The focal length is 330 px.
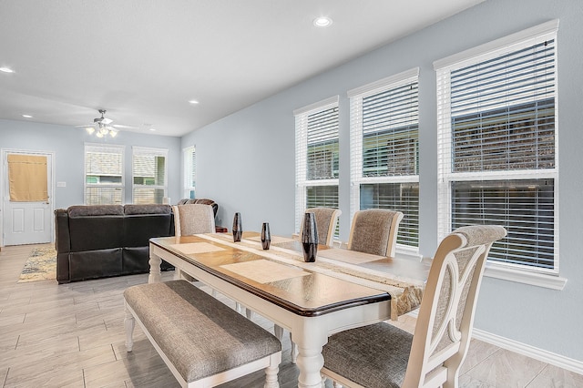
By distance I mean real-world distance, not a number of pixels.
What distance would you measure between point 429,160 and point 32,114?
713cm

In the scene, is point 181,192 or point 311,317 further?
point 181,192

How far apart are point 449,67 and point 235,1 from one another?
1876mm

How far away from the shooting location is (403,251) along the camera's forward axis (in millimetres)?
3256

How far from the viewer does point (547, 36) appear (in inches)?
90.4

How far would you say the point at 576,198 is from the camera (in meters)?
2.15

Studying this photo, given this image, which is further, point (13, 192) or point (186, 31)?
point (13, 192)

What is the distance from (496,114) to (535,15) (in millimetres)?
702

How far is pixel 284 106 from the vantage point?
15.9ft

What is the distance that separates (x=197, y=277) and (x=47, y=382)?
3.79 ft

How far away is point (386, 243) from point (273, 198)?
10.2 feet

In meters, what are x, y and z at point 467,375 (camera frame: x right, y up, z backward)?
(1.10, -1.13, -2.05)

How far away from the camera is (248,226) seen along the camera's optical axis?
5.67 meters

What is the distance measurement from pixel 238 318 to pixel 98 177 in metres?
7.51

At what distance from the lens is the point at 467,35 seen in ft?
8.91

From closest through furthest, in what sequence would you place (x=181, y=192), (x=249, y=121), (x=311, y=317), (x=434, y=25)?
(x=311, y=317) → (x=434, y=25) → (x=249, y=121) → (x=181, y=192)

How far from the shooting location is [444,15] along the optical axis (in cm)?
282

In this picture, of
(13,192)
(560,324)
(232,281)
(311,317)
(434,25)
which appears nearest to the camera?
(311,317)

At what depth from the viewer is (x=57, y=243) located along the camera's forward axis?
155 inches

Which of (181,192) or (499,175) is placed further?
(181,192)

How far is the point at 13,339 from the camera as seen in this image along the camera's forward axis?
8.22 ft

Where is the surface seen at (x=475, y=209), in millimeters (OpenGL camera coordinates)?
(1529, -133, -2734)

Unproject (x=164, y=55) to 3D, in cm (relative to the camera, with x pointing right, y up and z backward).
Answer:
(-140, 153, -362)
